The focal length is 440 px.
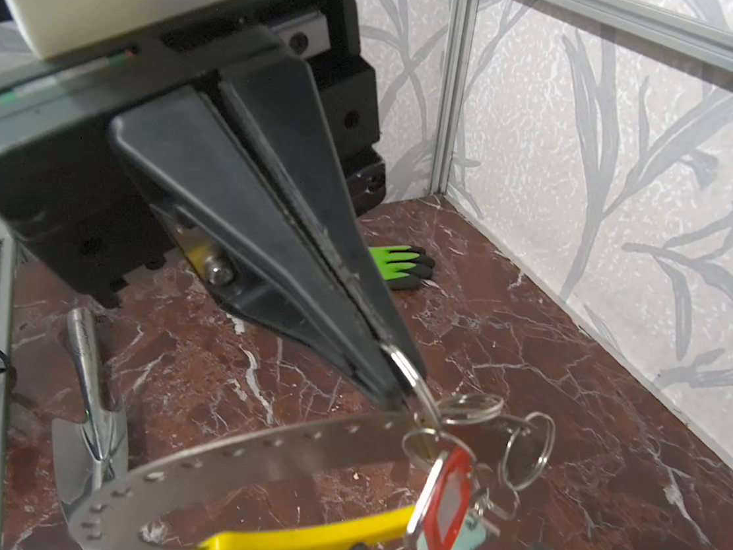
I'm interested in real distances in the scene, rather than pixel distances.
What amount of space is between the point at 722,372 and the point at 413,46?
70.6 centimetres

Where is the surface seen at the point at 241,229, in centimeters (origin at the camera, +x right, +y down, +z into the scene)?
(-2.5, -0.8, 10.1)

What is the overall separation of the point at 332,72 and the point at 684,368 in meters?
0.633

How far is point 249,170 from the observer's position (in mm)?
105

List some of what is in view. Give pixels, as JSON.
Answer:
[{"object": "pale mint tag", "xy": [466, 543]}, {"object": "red tag", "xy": [445, 505]}, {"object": "small silver ring", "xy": [407, 367]}, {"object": "yellow segment", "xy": [304, 543]}, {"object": "keyring", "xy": [251, 465]}]

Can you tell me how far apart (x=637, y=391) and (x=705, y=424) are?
0.098 meters

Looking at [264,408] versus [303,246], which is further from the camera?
[264,408]

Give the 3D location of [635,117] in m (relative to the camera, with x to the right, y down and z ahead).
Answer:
(0.366, -0.200, 0.566)

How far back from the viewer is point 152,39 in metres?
0.122

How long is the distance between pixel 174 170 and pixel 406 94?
0.836 m

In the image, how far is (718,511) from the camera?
0.431 m

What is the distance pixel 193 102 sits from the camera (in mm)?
109

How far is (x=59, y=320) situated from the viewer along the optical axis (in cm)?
63.0

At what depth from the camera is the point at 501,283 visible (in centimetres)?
73.2

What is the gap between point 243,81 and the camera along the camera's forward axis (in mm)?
112

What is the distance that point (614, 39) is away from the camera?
573mm

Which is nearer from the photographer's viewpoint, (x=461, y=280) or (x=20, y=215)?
(x=20, y=215)

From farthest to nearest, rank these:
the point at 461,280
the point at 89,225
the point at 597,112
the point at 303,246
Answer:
the point at 461,280, the point at 597,112, the point at 89,225, the point at 303,246
